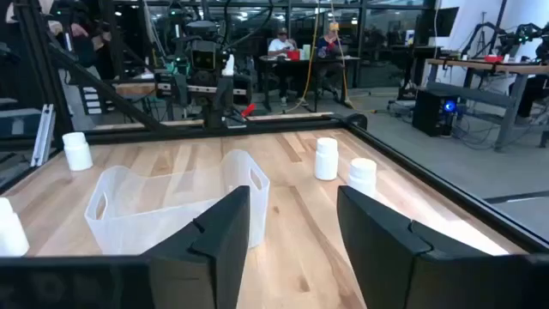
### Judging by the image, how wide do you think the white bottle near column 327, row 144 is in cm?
Around 3.8 centimetres

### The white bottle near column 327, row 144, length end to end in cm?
Around 7.8 centimetres

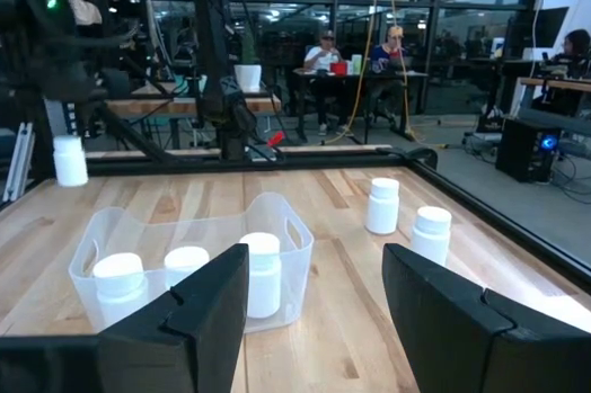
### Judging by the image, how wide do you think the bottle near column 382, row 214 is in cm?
Around 3.9 centimetres

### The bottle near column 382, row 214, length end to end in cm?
Around 7.7 centimetres

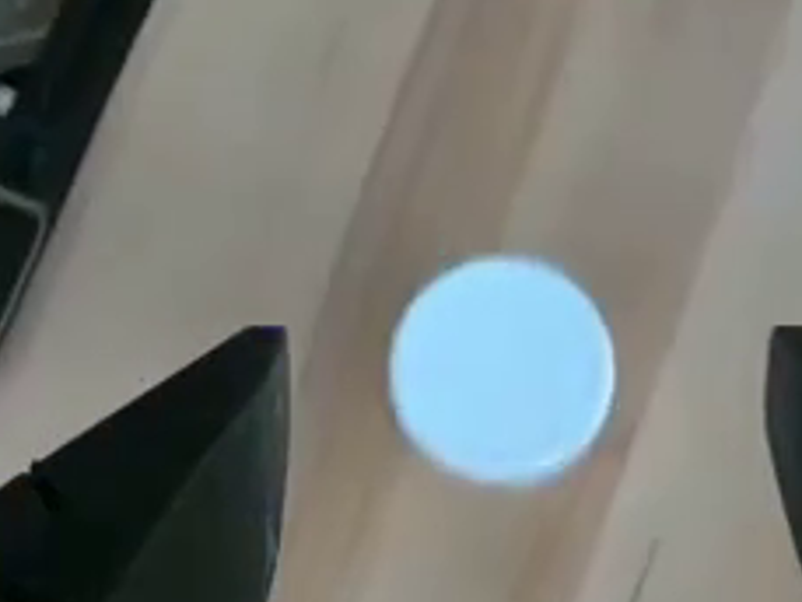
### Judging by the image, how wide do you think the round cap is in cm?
Around 3.6 centimetres

